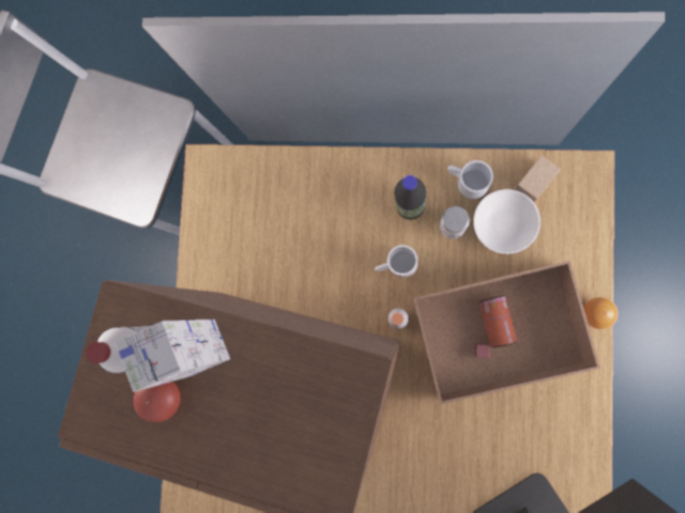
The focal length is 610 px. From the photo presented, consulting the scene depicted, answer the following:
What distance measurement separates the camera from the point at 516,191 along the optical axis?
1.545 metres

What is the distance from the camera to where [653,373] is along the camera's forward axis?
2.145 metres

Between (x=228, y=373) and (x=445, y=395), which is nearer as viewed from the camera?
(x=228, y=373)

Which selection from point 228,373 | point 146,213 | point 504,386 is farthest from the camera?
point 146,213

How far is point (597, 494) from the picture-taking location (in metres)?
1.502

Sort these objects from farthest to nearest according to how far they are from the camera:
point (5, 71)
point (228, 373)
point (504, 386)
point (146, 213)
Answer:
point (146, 213) > point (5, 71) > point (504, 386) > point (228, 373)

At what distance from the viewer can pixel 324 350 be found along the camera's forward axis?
3.243 feet

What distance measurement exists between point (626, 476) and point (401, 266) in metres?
1.229

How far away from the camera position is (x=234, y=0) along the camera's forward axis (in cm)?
245.7

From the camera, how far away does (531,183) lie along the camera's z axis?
5.023 ft

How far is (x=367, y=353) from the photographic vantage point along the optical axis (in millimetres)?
980

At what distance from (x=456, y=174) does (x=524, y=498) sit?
83.3 centimetres

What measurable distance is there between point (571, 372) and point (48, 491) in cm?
201.7

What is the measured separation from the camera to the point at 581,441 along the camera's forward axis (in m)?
1.518

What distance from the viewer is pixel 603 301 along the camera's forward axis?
1.480 meters

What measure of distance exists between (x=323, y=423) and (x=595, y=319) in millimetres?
822

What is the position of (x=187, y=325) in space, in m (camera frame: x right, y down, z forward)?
(-0.225, 0.100, 0.885)

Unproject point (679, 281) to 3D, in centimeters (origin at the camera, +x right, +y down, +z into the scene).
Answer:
(119.4, 8.9, 216.3)

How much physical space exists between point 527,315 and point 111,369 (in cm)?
105.4

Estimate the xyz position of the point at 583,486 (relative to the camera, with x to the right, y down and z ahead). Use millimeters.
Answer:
(597, 570, 1507)

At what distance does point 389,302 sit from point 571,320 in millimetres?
462

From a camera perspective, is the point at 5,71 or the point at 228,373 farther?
the point at 5,71
